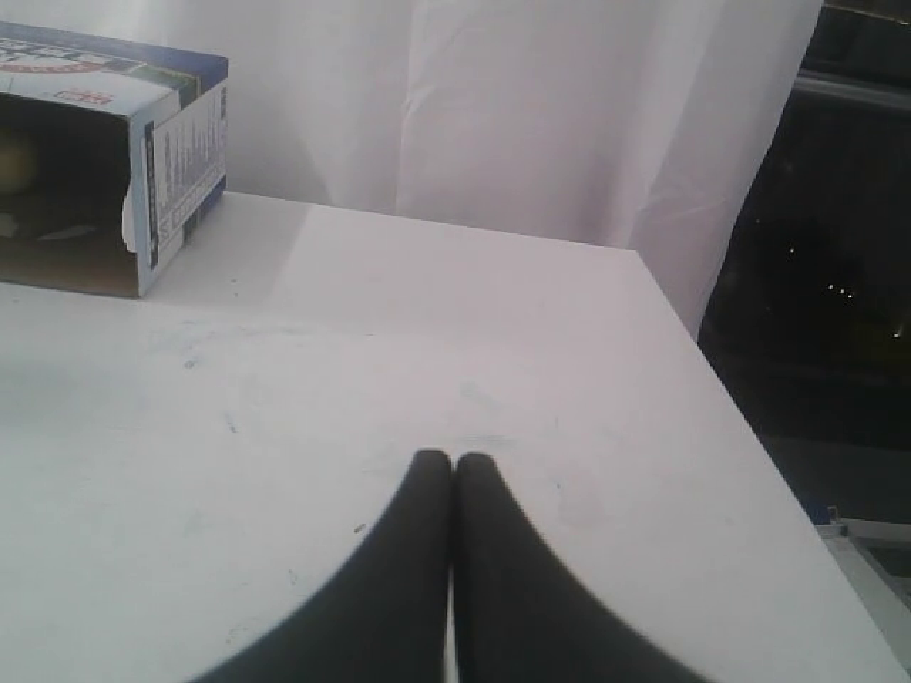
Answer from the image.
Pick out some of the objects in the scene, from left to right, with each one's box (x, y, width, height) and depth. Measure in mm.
- white curtain: [0, 0, 821, 333], 770 mm
- open cardboard box: [0, 23, 228, 273], 450 mm

